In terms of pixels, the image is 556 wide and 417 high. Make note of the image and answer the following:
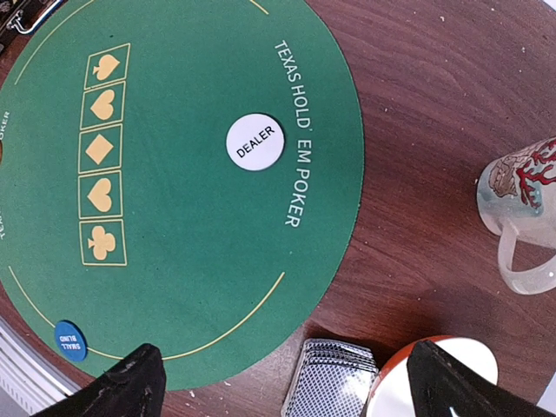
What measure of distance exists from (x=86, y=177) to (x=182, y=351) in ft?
0.628

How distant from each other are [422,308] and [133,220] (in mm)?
272

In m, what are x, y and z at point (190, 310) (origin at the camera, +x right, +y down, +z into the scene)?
(-0.081, 0.091, 0.240)

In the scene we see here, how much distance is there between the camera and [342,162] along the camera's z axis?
0.233m

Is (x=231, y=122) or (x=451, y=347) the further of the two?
(x=231, y=122)

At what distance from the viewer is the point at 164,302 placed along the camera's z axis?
24.1 cm

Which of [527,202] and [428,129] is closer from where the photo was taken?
[527,202]

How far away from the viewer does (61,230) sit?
24.6 cm

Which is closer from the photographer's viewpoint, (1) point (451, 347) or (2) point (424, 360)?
(2) point (424, 360)

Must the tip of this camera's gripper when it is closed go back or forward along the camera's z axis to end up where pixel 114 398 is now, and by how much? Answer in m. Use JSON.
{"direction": "back", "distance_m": 0.033}

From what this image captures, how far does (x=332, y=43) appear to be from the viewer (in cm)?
23.4

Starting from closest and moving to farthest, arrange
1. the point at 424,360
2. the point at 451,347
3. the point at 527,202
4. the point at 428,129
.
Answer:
the point at 424,360 < the point at 527,202 < the point at 451,347 < the point at 428,129

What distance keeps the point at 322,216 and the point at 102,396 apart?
0.654ft

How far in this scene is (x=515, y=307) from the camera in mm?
227

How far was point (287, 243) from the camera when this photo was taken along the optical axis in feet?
0.772

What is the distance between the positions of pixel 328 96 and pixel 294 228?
0.113 m

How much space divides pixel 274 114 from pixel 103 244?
0.198 meters

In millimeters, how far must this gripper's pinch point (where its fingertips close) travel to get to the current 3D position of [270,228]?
149

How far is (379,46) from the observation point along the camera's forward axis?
0.766 feet

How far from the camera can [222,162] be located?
238 millimetres

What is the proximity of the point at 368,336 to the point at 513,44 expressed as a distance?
0.352 metres

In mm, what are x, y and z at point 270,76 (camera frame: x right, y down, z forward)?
(-10, -113, 236)

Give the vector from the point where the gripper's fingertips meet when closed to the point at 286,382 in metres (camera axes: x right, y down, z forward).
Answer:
(0.002, 0.106, 0.145)

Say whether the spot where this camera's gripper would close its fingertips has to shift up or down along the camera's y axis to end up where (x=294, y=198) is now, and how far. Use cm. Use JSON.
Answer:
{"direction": "up", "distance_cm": 6.2}

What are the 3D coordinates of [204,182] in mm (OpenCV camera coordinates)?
(-65, -20, 239)

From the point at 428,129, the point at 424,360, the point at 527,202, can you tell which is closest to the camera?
the point at 424,360

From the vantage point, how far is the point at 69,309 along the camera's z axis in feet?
0.809
